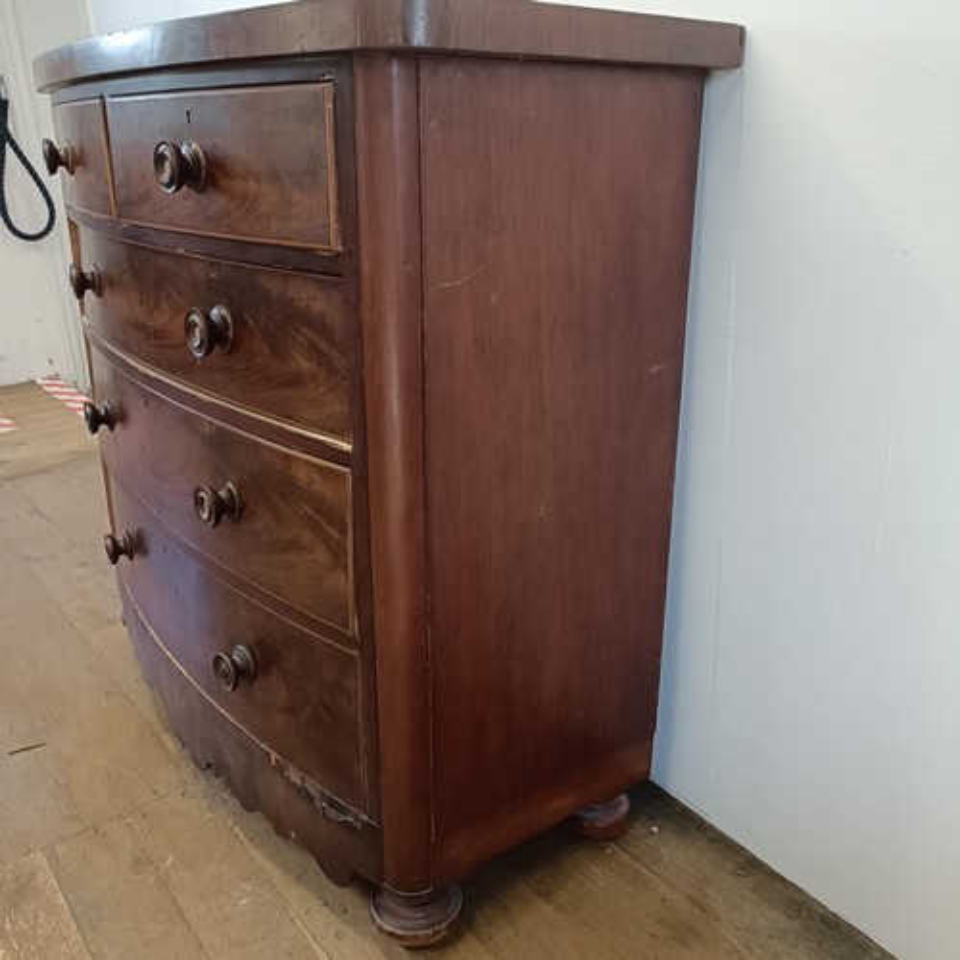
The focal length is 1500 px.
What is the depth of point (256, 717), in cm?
179.1
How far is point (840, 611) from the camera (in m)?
1.673
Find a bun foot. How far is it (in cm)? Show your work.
Pixel: (417, 914)
Edges: (373, 918), (459, 909)
Size in the image = √((459 − 373)² + (918 − 909)²) = 86 px
Actual size ≈ 10.0 cm
Distance = focal length × actual size ÷ size in the image = 1500 × 10.0 ÷ 86 = 174.4 cm
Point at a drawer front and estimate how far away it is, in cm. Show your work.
Pixel: (277, 651)
Edges: (108, 479), (365, 805)
Size in the image = √((365 − 108)² + (805 − 479)²) = 415 px
Actual size ≈ 48.4 cm
Distance = focal length × actual size ÷ size in the image = 1500 × 48.4 ÷ 415 = 174.9 cm
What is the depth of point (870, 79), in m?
1.518
